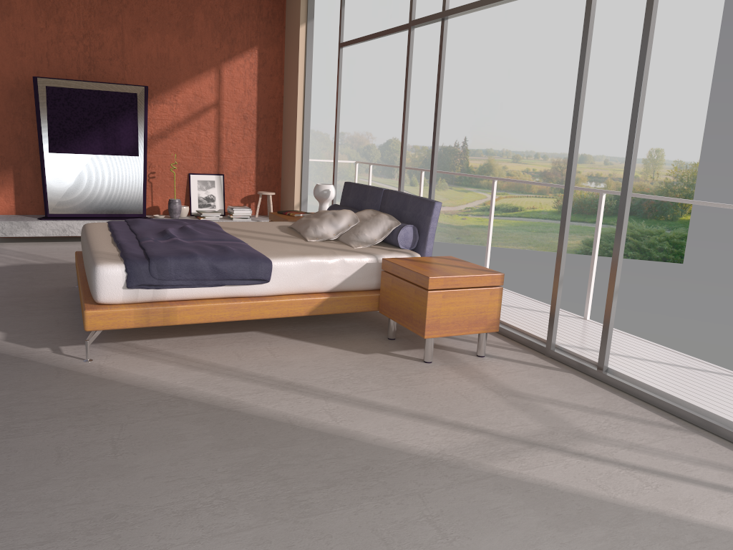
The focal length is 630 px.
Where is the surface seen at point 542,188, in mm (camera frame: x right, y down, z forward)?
(6618, -3235, 23808)

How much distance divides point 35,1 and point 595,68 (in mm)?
19961

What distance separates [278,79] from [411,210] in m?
4.48

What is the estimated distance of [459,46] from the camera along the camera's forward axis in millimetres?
23604

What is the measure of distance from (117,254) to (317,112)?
73.3 feet

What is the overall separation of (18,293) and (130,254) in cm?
183

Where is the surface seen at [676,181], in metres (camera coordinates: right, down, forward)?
(11.05, -3.33, 22.65)

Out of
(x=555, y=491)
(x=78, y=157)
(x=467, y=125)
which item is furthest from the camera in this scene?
(x=467, y=125)

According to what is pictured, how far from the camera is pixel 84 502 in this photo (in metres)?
2.30

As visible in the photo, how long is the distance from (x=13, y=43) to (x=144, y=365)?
5.44 meters

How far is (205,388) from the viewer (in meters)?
3.39

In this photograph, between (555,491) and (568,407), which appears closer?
(555,491)

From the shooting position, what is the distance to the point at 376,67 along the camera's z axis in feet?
80.3

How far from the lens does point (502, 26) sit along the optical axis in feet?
75.8

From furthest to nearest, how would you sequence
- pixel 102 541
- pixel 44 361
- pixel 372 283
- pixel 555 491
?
pixel 372 283 → pixel 44 361 → pixel 555 491 → pixel 102 541

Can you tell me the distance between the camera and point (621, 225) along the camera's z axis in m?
3.68

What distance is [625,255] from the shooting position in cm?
2353

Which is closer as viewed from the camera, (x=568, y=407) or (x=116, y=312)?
(x=568, y=407)

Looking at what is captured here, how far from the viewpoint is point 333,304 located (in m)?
4.30

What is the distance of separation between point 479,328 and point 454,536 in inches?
77.2

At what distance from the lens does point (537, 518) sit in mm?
2361

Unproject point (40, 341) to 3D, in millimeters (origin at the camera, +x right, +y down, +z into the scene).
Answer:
(-2045, 420, 3982)

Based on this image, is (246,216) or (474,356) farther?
(246,216)
